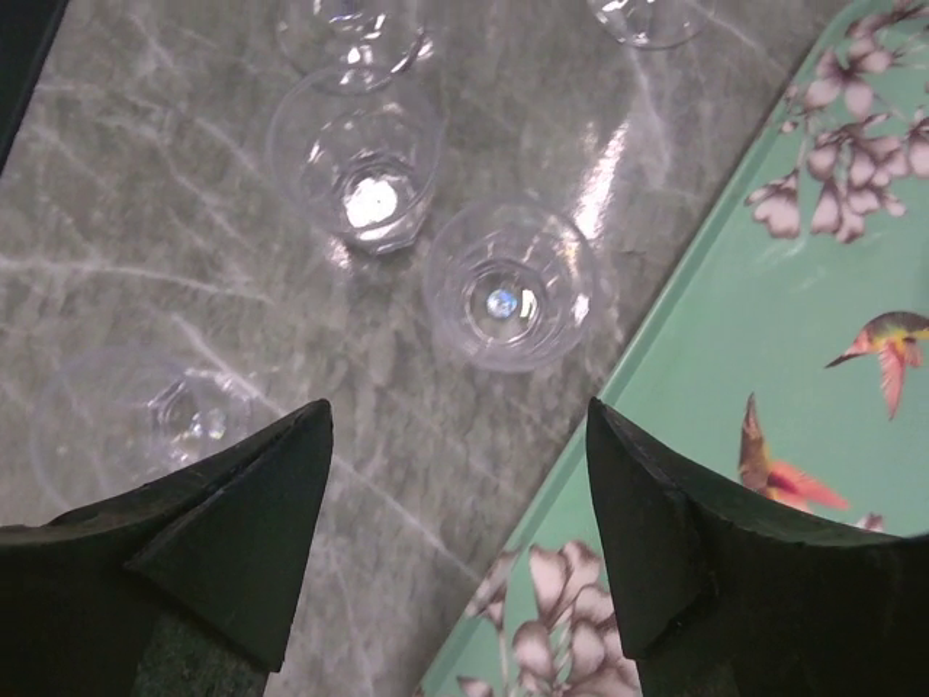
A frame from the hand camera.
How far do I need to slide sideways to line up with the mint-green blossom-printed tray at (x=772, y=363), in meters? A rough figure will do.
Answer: 0.15 m to the right
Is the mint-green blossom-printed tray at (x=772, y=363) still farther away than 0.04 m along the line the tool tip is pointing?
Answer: Yep
